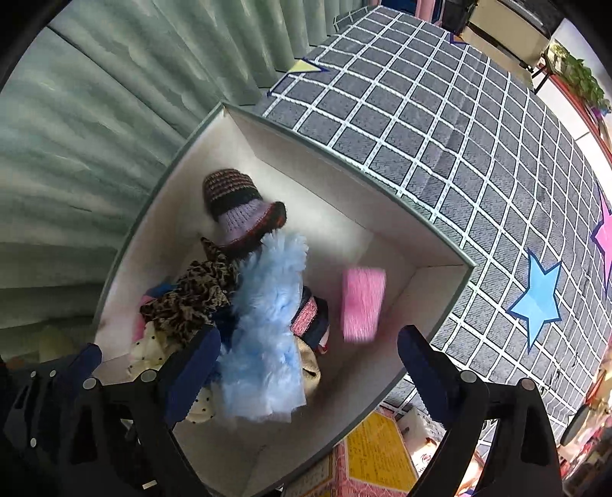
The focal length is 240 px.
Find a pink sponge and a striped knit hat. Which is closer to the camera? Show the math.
Pink sponge: pixel (362, 283), depth ≈ 14.7 cm
Striped knit hat: pixel (234, 202), depth ≈ 17.7 cm
Compare the depths: 14.7 < 17.7
Closer to the camera: pink sponge
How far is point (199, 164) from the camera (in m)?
0.159
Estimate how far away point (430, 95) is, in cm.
21.2
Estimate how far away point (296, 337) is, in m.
0.166
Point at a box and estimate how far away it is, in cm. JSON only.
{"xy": [351, 221], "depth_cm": 21.6}
